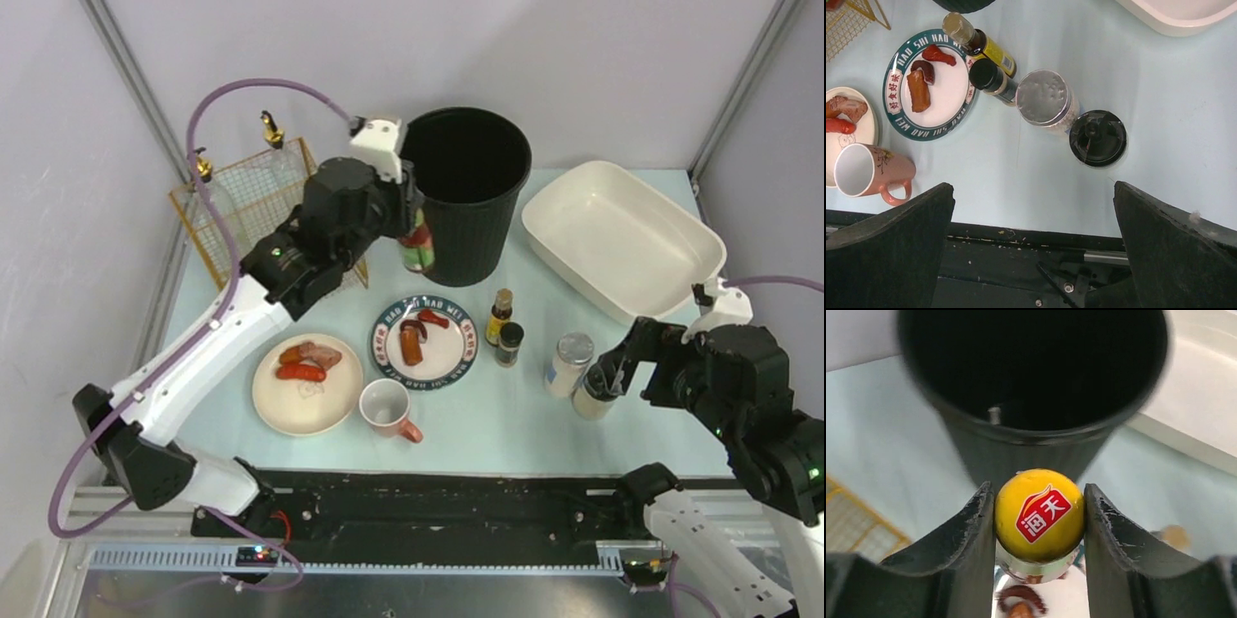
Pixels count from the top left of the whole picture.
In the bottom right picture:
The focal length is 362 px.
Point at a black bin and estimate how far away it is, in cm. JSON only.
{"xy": [1034, 346], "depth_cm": 46.2}
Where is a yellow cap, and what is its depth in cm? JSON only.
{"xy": [1039, 517], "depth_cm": 12.3}
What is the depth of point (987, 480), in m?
0.41
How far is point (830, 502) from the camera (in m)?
0.48
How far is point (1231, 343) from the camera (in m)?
0.65
